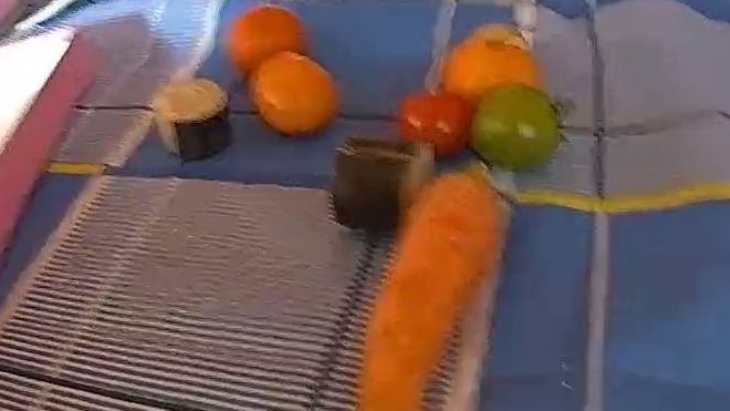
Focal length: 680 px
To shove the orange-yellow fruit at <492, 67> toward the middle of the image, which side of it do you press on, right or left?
right

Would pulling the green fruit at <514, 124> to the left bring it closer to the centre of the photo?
yes

